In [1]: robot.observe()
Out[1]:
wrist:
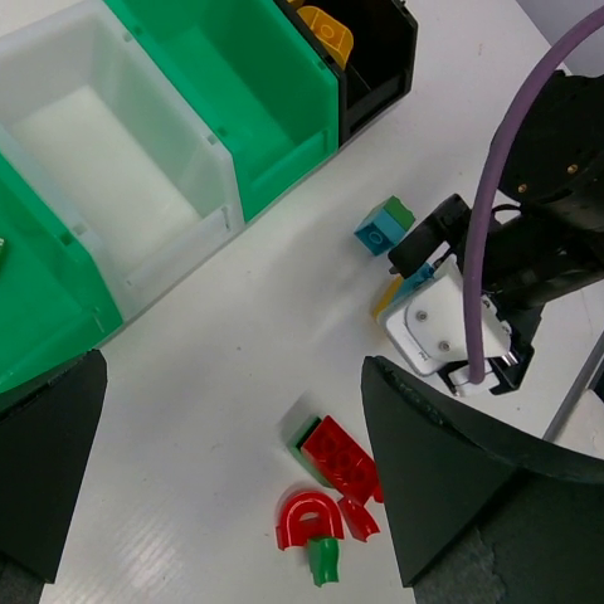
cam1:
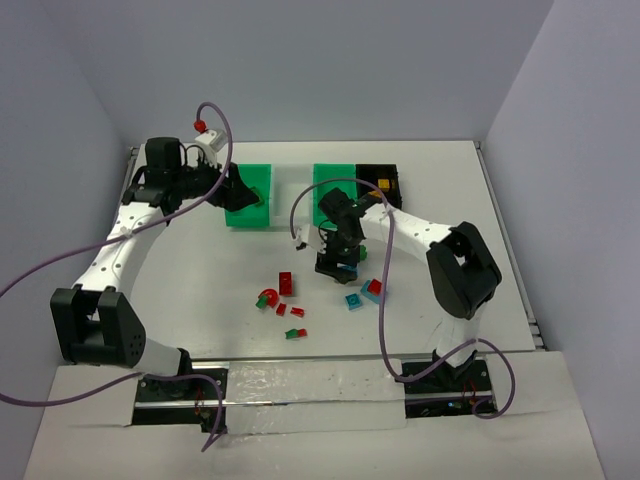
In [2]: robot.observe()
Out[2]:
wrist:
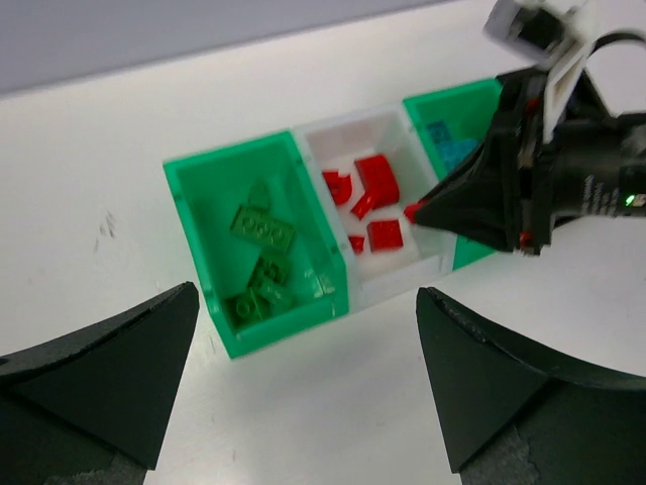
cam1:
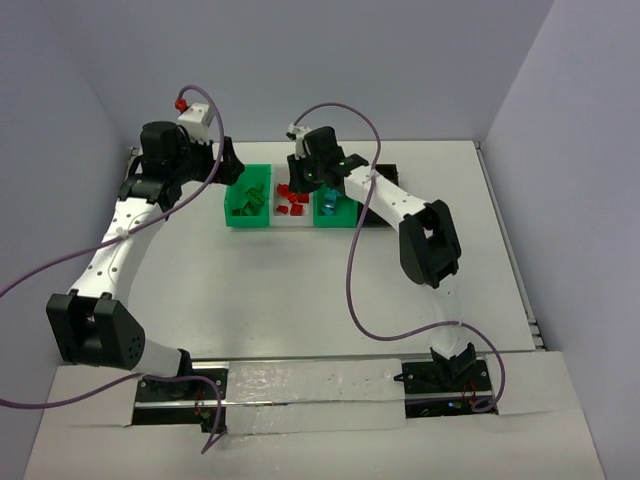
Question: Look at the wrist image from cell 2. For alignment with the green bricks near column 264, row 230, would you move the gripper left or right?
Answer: left

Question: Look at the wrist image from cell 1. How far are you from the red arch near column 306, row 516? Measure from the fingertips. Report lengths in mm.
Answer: roughly 276mm

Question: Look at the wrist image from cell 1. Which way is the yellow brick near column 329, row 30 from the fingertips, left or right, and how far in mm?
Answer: right 71mm

